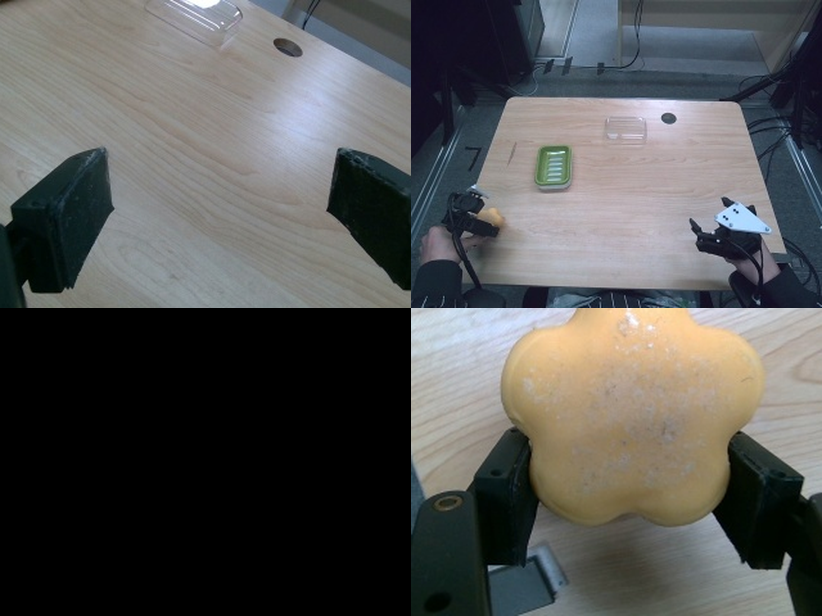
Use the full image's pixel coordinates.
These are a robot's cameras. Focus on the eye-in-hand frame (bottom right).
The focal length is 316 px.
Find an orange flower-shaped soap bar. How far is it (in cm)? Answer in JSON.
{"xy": [633, 398], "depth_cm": 7.2}
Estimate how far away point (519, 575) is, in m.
0.121
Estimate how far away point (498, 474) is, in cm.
7.4
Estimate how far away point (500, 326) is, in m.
0.111
